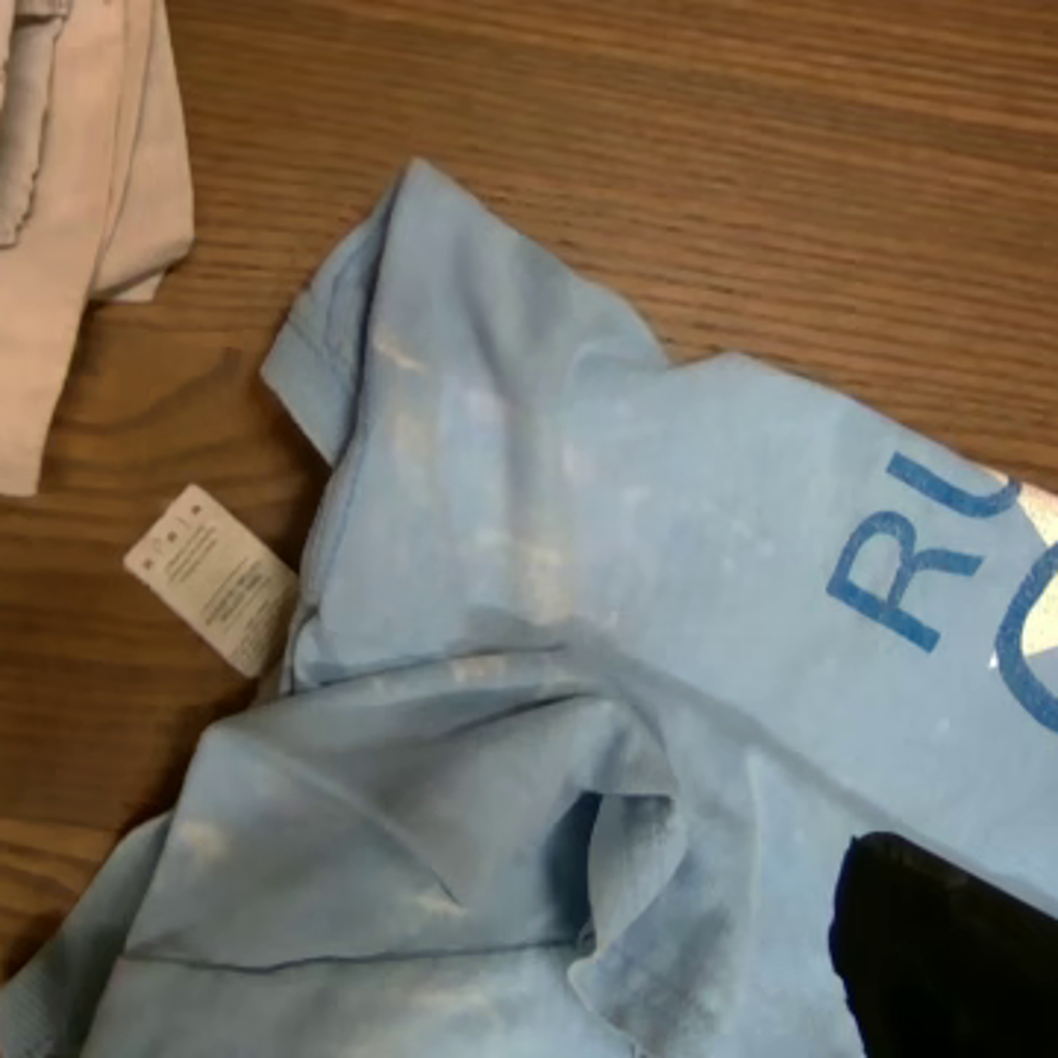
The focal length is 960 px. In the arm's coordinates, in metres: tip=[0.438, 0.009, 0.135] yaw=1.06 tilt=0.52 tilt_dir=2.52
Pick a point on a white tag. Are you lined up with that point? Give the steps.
White tag: at (213, 571)
Going straight down, the gripper lands at: (349, 717)
Gap right in the picture ≈ -0.033 m
Gap up in the picture ≈ 0.032 m
Picture right, in the arm's axes = (cos(yaw), sin(yaw)) = (cos(1.06), sin(1.06)) = (0.489, 0.872)
Picture up, in the arm's axes = (-sin(yaw), cos(yaw)) = (-0.872, 0.489)
Move = gap right × picture right + gap up × picture up = -0.033 × (0.489, 0.872) + 0.032 × (-0.872, 0.489) = (-0.044, -0.013) m
New position = tip + move = (0.438, 0.009) + (-0.044, -0.013) = (0.394, -0.004) m
Distance to move = √((-0.044)² + (-0.013)²) = 0.046 m
Lined up (within 0.02 m)? 0.046 ≥ 0.02, so no
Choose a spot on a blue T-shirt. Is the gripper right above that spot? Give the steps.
Blue T-shirt: at (709, 636)
Going straight down, the gripper lands at: (349, 717)
Gap right in the picture ≈ 0.091 m
Gap up in the picture ≈ 0.017 m
Picture right, in the arm's axes = (cos(yaw), sin(yaw)) = (cos(1.06), sin(1.06)) = (0.489, 0.872)
Picture up, in the arm's axes = (-sin(yaw), cos(yaw)) = (-0.872, 0.489)
Move = gap right × picture right + gap up × picture up = 0.091 × (0.489, 0.872) + 0.017 × (-0.872, 0.489) = (0.030, 0.088) m
New position = tip + move = (0.438, 0.009) + (0.030, 0.088) = (0.468, 0.097) m
Distance to move = √(0.030² + 0.088²) = 0.093 m
Lined up (within 0.02 m)? 0.093 ≥ 0.02, so no
